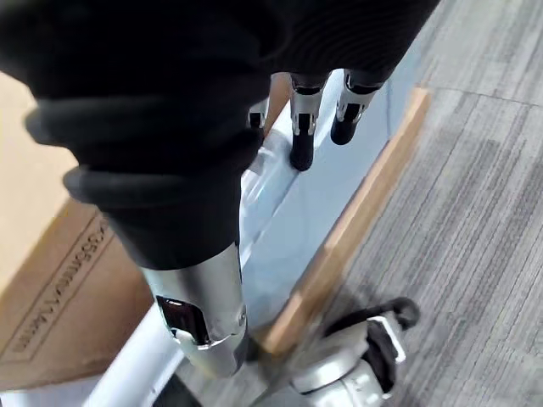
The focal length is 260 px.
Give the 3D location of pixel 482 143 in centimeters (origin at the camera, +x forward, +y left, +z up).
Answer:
(57.8, -49.1, 15.5)

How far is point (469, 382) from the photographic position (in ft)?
1.540

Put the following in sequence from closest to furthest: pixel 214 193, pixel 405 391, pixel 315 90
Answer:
pixel 214 193
pixel 315 90
pixel 405 391

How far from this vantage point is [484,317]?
1.620ft

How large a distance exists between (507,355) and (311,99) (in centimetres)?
62.5

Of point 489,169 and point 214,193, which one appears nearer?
point 214,193

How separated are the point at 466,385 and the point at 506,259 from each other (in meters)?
0.254

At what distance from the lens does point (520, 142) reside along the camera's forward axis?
558 mm

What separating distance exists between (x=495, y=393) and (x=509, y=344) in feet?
0.302

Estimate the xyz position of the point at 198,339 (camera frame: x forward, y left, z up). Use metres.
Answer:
(0.084, 0.022, -0.042)

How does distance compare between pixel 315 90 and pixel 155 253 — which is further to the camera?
pixel 315 90

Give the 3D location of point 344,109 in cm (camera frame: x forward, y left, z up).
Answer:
(15.2, -4.7, 6.1)

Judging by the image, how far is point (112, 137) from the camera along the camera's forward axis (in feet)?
0.156

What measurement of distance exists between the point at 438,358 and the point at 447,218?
0.927 feet

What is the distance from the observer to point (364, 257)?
574 millimetres

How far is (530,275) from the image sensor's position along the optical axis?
1.613 ft

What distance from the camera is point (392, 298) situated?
1.765ft

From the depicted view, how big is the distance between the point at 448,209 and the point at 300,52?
62.7cm

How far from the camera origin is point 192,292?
0.076 meters

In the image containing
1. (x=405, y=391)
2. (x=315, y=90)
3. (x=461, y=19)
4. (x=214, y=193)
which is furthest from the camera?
(x=461, y=19)

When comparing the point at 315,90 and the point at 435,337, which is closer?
the point at 315,90

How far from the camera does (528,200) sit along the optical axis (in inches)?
20.65
